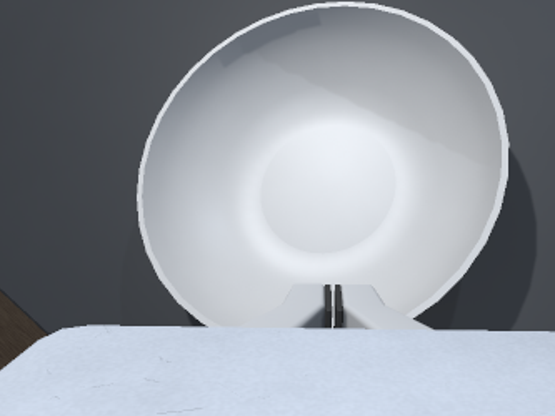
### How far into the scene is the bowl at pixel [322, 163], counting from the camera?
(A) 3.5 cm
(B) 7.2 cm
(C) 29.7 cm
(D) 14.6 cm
(C) 29.7 cm

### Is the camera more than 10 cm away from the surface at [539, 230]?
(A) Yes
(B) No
(A) Yes

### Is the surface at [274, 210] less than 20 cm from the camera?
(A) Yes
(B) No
(B) No

